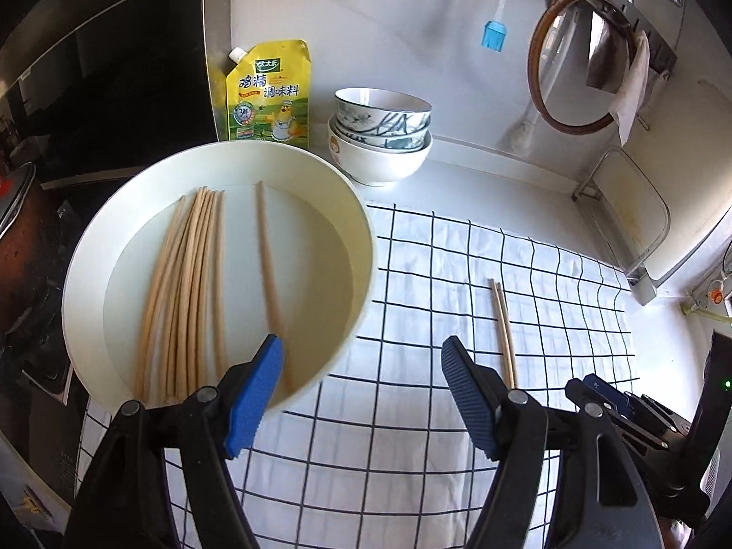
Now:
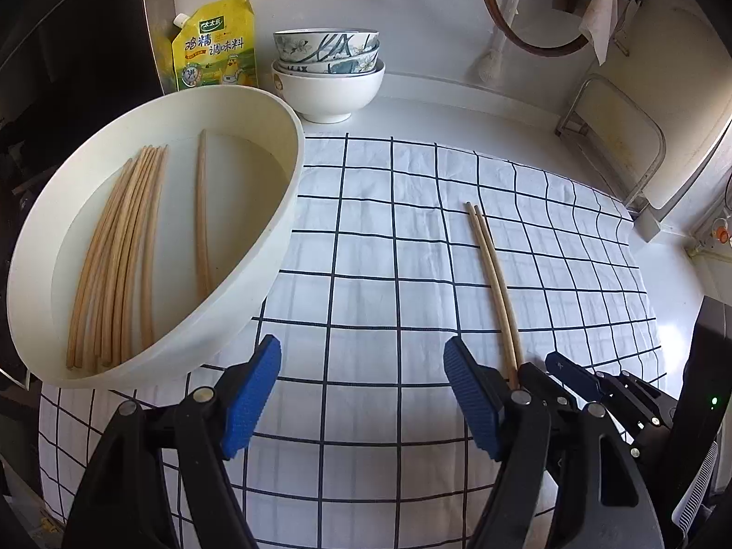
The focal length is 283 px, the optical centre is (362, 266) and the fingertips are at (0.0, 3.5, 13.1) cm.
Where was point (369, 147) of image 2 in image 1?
[413, 221]
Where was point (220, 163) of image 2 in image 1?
[280, 219]
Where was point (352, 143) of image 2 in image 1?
[399, 215]
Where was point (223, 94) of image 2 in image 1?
[282, 153]
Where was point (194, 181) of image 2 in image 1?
[256, 232]
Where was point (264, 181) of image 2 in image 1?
[325, 246]
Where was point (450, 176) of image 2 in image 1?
[479, 253]
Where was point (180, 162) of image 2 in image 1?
[238, 209]
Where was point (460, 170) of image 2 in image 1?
[488, 248]
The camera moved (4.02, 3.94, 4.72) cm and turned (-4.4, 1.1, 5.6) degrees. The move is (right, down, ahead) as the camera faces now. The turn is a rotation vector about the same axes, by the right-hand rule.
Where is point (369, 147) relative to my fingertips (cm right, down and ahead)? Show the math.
Match in image 1: (413, 221)
Lens distortion: too large to triangulate
Depth by eye ≈ 27.4 cm
Right of the camera ≈ 0.6 cm
Down from the camera ≈ -12.3 cm
From the fingertips = (right, down, depth) - fingertips = (0.6, -12.3, 27.4) - (0.0, 3.5, 13.1) = (0.6, -15.8, 14.3) cm
Between the fingers? no
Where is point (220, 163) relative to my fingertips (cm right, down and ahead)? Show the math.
Match in image 1: (280, 219)
Lens distortion: too large to triangulate
Depth by eye ≈ 22.9 cm
Right of the camera ≈ -13.4 cm
Down from the camera ≈ -9.7 cm
From the fingertips = (right, down, depth) - fingertips = (-13.4, -9.7, 22.9) - (0.0, 3.5, 13.1) = (-13.4, -13.2, 9.8) cm
Between the fingers? no
